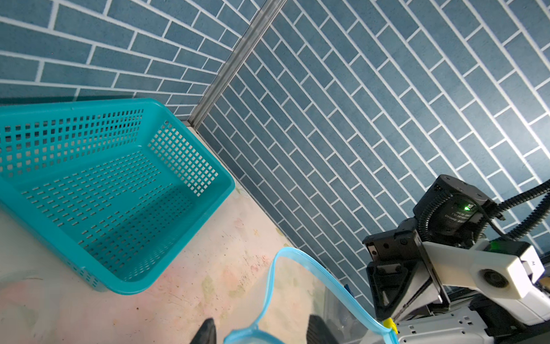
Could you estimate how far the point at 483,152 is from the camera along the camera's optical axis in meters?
0.643

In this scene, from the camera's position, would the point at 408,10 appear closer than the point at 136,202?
No

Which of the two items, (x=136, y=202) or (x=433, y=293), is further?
(x=136, y=202)

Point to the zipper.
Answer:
(329, 286)

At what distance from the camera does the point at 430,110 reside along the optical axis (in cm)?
65.2

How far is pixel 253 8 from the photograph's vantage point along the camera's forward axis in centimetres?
64.4

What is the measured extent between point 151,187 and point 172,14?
12.53 inches

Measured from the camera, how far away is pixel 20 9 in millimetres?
260

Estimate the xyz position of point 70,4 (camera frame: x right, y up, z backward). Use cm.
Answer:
(-26.8, 20.3, -29.7)

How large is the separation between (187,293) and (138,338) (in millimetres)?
102

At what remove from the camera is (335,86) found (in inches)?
27.46

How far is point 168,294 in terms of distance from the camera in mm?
350

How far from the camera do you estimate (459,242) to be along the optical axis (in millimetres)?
287

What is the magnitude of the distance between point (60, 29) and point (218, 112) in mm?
507

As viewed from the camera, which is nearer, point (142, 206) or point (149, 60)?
point (142, 206)

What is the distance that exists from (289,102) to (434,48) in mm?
387

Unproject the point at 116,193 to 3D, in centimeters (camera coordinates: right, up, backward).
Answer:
(-30.2, -3.8, -39.7)

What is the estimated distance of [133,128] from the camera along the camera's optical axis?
471 millimetres
